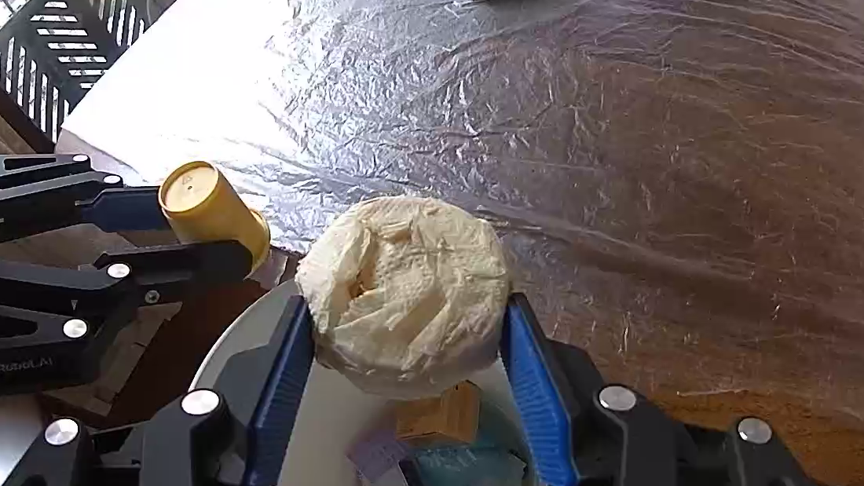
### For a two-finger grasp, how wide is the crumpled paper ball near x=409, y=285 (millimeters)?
approximately 47 millimeters

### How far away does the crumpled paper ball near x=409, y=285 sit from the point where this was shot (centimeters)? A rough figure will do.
approximately 11 centimeters

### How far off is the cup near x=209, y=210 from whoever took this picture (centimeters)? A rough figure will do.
approximately 15 centimeters

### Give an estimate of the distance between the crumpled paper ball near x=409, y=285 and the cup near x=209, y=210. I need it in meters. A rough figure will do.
approximately 0.08 meters

